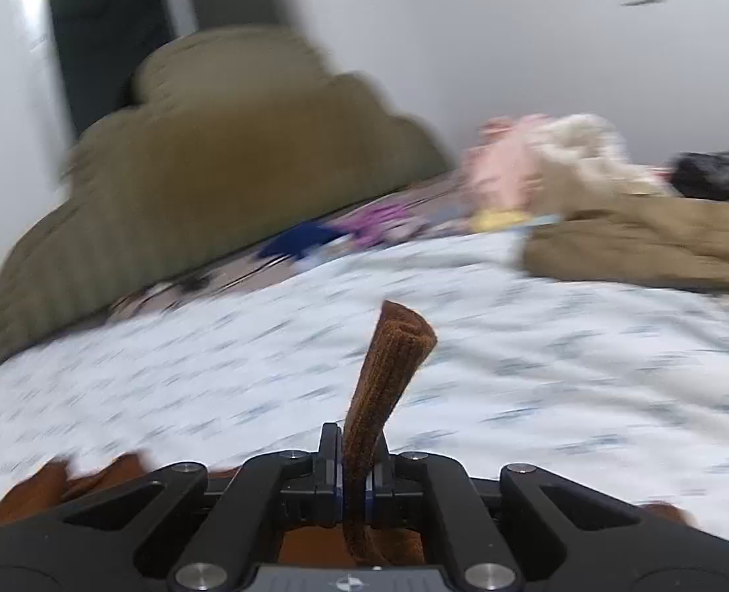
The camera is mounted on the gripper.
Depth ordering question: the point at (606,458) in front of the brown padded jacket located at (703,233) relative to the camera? yes
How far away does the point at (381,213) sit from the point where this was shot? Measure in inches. 52.5 inches
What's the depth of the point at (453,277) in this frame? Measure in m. 0.598 meters
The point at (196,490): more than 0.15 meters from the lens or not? no
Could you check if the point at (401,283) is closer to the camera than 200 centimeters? yes
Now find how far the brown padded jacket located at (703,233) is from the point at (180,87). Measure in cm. 148.2 centimeters
